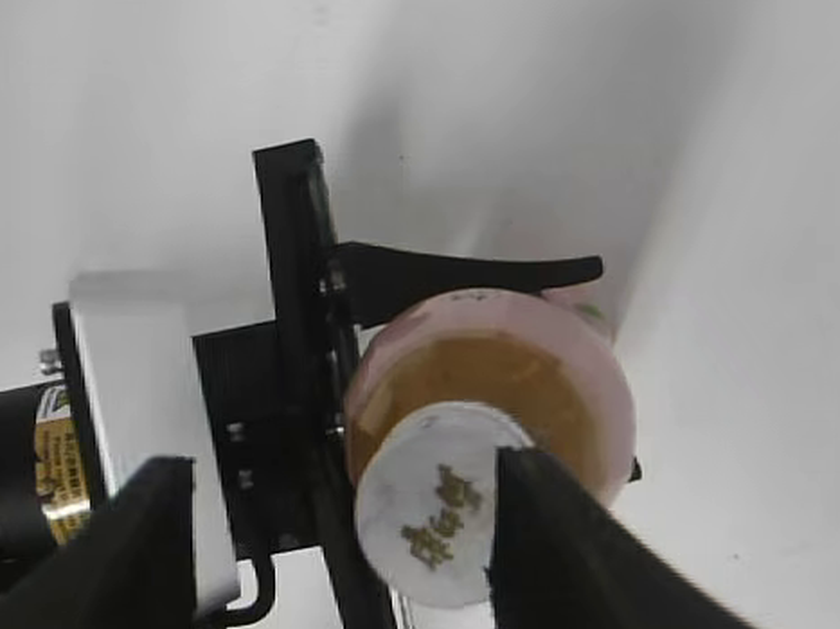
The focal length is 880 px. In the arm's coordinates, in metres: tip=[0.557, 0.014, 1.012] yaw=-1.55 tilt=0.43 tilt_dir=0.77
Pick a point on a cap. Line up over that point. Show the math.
Cap: pixel (430, 507)
Going straight down, the gripper lands at: (363, 498)
Offset right in the picture ≈ 0.010 m
Offset up in the picture ≈ -0.001 m
Picture right, in the arm's axes = (cos(yaw), sin(yaw)) = (cos(-1.55), sin(-1.55)) = (0.021, -1.000)
Picture up, in the arm's axes = (-sin(yaw), cos(yaw)) = (1.000, 0.021)
Move = offset right × picture right + offset up × picture up = 0.010 × (0.021, -1.000) + (-0.001) × (1.000, 0.021) = (-0.001, -0.010) m
Goal = tip + move = (0.557, 0.014) + (-0.001, -0.010) = (0.556, 0.004) m
Length of the move = √((-0.001)² + (-0.010)²) = 0.010 m
Lined up before moving (within 0.02 m)? 0.010 < 0.02, so yes
